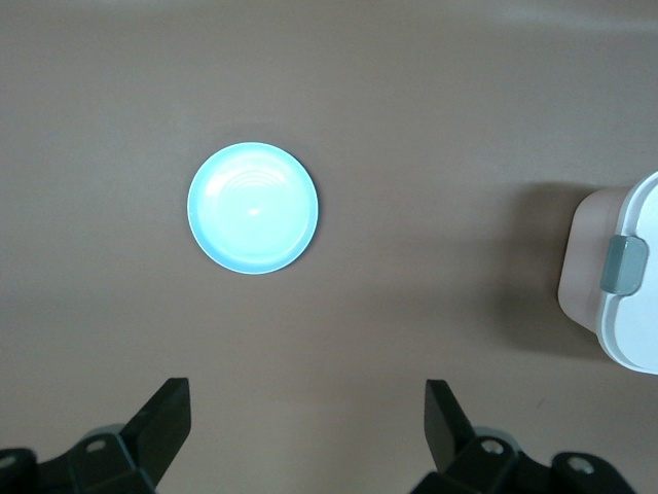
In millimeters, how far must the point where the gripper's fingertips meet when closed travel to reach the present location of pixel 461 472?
83

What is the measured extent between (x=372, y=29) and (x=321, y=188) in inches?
9.11

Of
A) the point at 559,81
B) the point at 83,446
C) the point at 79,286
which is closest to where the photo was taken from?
the point at 83,446

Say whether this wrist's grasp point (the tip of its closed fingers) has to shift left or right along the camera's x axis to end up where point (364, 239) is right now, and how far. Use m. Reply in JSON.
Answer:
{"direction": "right", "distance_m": 0.058}

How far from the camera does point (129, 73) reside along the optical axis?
21.95 inches

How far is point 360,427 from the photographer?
0.62 m

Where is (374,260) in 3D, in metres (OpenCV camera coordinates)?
(0.063, 0.014, 0.591)

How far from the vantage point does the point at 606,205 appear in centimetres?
49.3

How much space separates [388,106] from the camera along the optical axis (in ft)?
1.85

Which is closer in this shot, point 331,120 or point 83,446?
point 83,446

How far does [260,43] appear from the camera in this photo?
0.55 metres

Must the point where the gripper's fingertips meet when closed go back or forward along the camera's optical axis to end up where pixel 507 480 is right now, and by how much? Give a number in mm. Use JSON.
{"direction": "back", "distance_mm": 70}

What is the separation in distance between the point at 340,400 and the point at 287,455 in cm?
12.6

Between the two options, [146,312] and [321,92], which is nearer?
[321,92]

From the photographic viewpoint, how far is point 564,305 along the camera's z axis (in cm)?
56.7

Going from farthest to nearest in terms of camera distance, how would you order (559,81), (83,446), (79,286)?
(79,286), (559,81), (83,446)

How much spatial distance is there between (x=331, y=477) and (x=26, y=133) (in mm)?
692

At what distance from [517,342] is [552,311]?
0.07m

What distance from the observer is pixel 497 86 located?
22.07 inches

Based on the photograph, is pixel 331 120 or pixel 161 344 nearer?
pixel 331 120

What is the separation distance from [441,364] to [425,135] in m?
0.34

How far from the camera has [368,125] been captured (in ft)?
1.86

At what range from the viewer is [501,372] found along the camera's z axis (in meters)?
0.61

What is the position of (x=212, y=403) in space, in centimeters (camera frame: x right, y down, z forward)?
(-18.7, 23.8, 61.9)

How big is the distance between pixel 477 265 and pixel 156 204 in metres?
0.48

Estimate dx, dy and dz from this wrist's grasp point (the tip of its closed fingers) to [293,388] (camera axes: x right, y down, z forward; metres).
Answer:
(-0.050, 0.150, 0.452)

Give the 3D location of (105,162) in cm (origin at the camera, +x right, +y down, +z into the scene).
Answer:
(-32.8, -12.9, 57.3)
